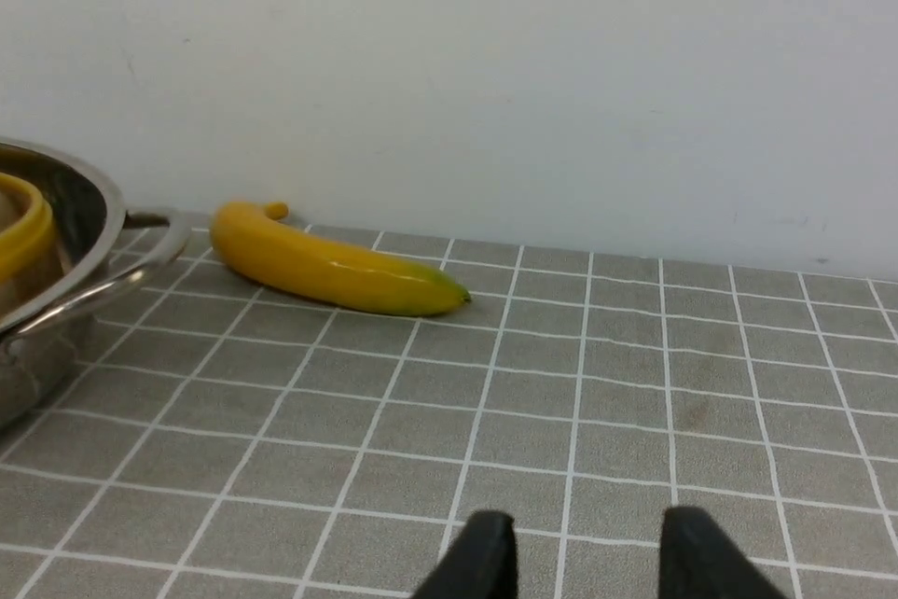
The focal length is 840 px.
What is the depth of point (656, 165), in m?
0.57
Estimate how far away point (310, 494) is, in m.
0.36
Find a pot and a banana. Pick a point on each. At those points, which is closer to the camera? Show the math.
Pot: pixel (11, 360), depth ≈ 34.8 cm
Banana: pixel (339, 273), depth ≈ 48.7 cm
Comparison: 34.8 < 48.7
Answer: pot
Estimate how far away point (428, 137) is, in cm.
56.5
